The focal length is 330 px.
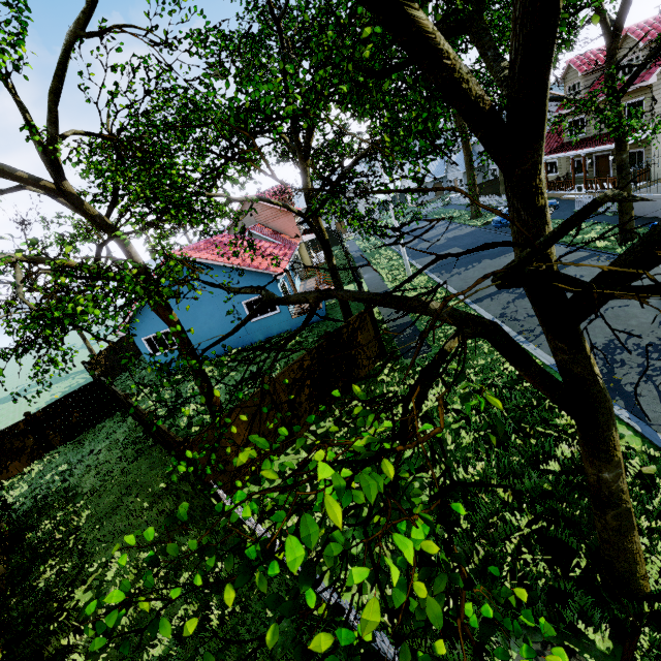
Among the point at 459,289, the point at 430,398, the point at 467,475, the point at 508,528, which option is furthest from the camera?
the point at 459,289

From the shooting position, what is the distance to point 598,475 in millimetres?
4555

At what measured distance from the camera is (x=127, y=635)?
22.4ft

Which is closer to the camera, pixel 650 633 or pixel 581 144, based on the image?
pixel 650 633

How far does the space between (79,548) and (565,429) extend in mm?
14252

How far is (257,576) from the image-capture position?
2.35 m

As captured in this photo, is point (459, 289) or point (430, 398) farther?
point (459, 289)

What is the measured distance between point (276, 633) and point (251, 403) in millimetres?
8346

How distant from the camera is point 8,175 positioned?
27.4 feet

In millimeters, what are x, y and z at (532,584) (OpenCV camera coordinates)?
(3506, 4402, 5738)

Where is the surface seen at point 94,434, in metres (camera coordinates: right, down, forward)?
(-12.09, 5.32, 16.94)

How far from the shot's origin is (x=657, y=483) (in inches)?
255

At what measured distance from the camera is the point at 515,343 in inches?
169

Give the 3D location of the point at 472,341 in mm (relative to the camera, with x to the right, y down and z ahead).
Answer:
(5630, 430, 13102)

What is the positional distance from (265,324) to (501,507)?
16444mm

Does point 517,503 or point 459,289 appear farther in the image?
point 459,289

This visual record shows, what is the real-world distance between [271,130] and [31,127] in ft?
28.6

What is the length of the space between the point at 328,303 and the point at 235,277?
6.95m

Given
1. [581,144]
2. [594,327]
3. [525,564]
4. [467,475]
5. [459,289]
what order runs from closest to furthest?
[525,564]
[467,475]
[594,327]
[459,289]
[581,144]

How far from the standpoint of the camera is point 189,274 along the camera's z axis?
7.18 m

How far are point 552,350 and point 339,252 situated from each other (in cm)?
3828

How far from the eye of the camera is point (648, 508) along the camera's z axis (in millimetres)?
6027

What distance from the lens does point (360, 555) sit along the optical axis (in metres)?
6.91
